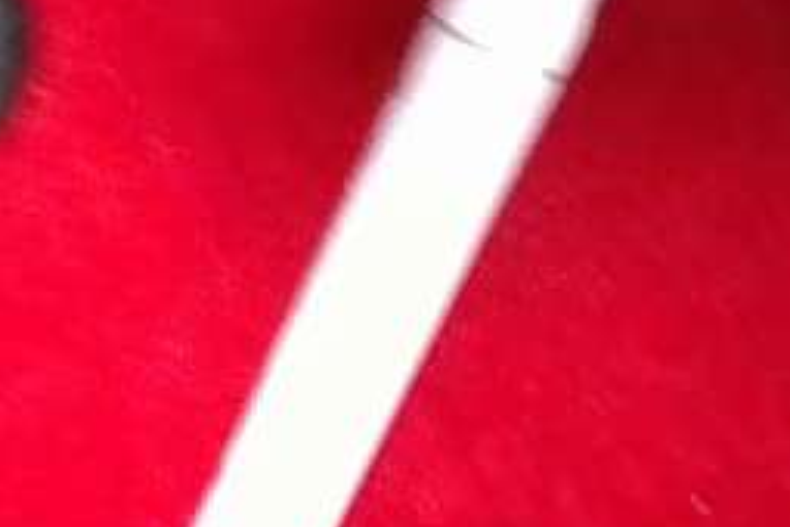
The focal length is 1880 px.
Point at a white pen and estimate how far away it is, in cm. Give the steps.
Location: (395, 283)
Edge pixels: (322, 238), (449, 302)
Size in pixels = sqrt((449 - 322)^2 + (302 - 238)^2) = 142 px
Real size: about 1.9 cm
Distance = focal length * real size / size in pixels = 1880 * 1.9 / 142 = 25.2 cm
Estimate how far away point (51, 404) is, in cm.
26.8
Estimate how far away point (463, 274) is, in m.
0.26
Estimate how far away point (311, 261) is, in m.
0.26
